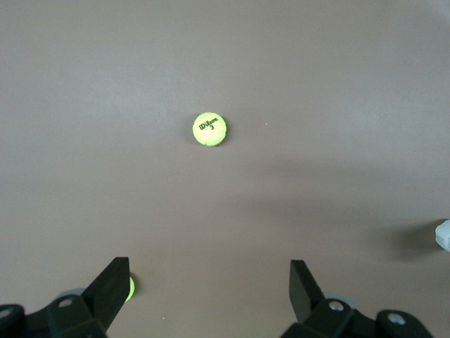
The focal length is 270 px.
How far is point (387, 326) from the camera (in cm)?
9.2
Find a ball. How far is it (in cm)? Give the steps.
Position in the image: (209, 130)
Edges: (192, 129), (226, 129)
Apparent span = 226 - 192 = 34 px
Actual span: about 7.0 cm
Depth = focal length * actual span / apparent span = 270 * 7.0 / 34 = 55.6 cm
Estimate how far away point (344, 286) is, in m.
0.656
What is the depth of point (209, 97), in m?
0.591
